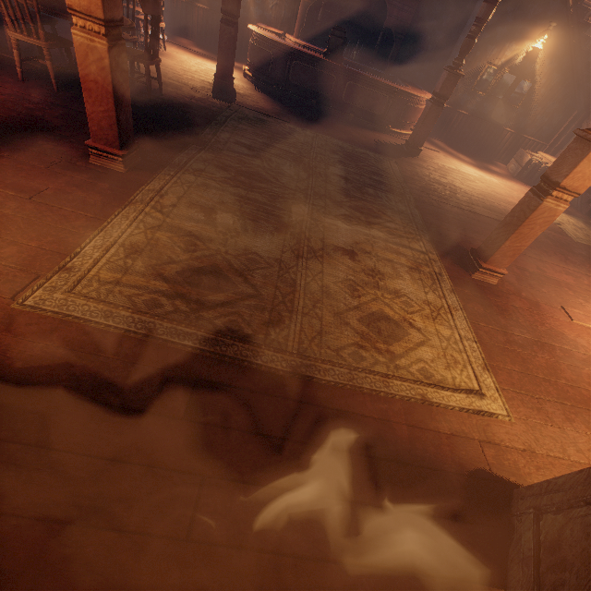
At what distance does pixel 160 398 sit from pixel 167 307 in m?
0.67

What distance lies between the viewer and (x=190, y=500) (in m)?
1.39

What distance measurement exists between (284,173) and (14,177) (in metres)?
2.87

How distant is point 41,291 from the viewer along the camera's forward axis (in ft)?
6.20

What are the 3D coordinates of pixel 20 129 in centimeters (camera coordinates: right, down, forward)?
(-289, -174, 311)

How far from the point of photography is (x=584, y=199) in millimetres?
7895

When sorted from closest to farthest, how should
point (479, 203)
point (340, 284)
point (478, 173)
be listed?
point (340, 284) → point (479, 203) → point (478, 173)

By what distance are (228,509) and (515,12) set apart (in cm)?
1124

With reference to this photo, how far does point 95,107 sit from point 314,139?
12.3ft

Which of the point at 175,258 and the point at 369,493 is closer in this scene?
the point at 369,493

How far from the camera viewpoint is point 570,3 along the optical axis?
22.7 feet

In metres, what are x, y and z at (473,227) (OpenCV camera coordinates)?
(2.91, -1.11, 4.84)

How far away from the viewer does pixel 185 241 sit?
2.59 m

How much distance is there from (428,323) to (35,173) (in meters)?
3.86

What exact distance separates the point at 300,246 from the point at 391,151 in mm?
5005

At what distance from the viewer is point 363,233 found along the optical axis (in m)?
3.59

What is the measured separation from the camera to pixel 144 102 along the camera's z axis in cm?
456

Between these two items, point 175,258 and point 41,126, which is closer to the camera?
point 175,258

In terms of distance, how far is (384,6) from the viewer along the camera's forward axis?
8109mm

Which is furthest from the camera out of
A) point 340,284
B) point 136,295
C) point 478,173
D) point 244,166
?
point 478,173

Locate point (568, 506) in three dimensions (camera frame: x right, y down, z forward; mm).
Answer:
(1373, 1062, 1487)

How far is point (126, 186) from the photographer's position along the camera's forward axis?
9.67 ft

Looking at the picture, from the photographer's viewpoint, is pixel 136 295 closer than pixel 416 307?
Yes
